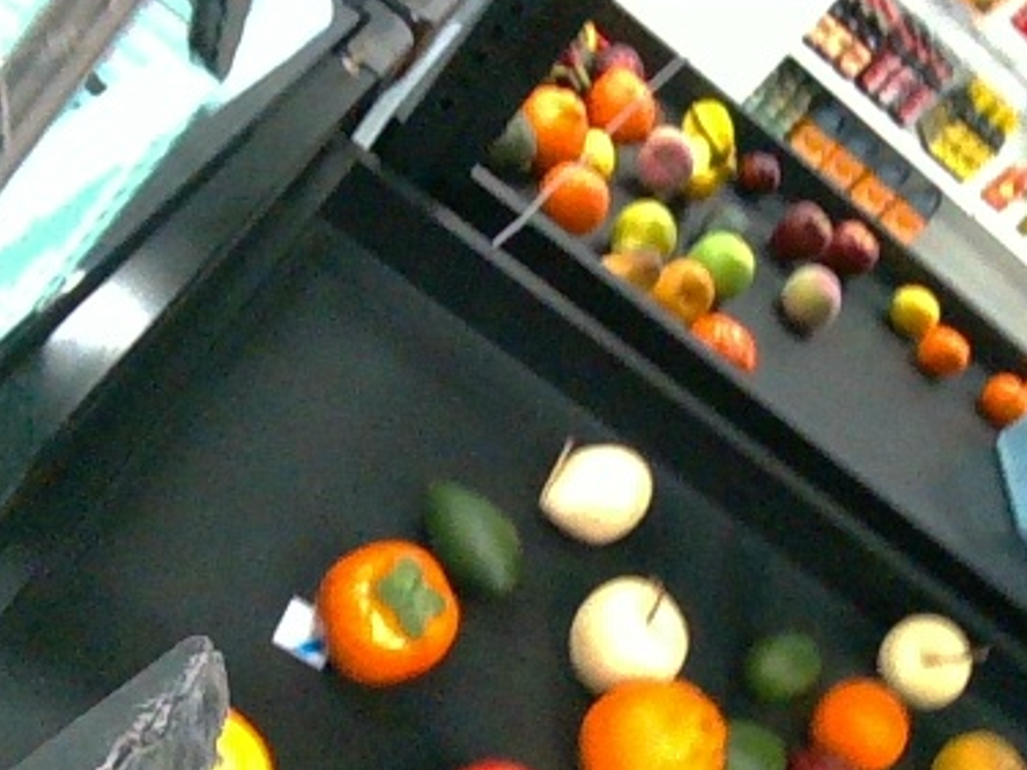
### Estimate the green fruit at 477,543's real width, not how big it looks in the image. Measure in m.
0.063 meters.

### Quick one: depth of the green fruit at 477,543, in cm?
75.6 centimeters.

